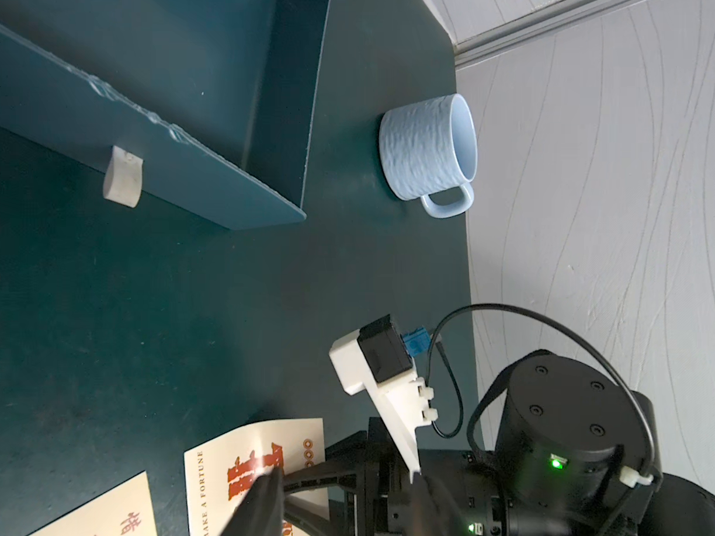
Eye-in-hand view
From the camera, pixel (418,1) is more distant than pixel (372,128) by 13.8 centimetres.
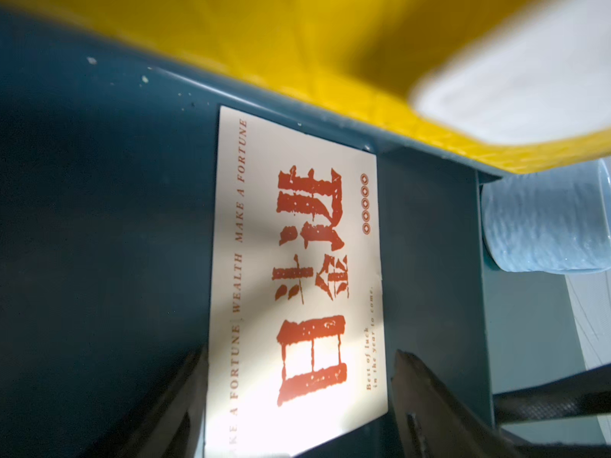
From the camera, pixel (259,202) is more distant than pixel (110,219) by 3.0 centimetres.
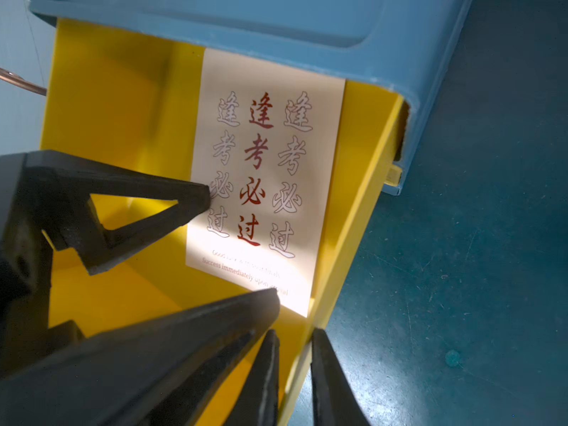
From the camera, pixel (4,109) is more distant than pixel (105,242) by 34.5 centimetres.
